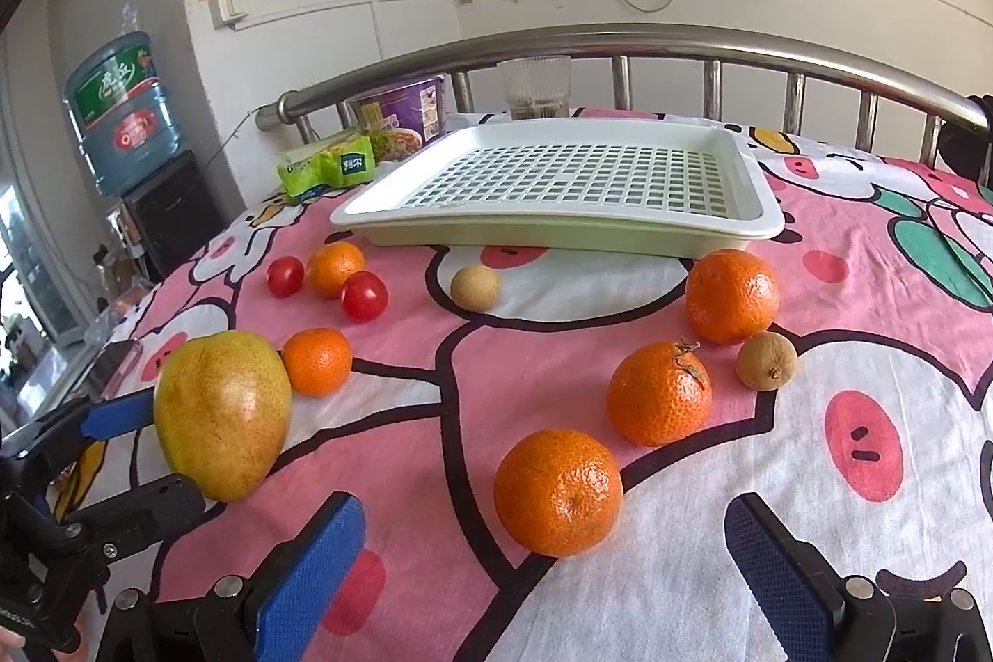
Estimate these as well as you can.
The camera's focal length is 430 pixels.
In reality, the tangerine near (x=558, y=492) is 0.038 m wide.
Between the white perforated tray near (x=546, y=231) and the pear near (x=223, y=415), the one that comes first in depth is the pear.
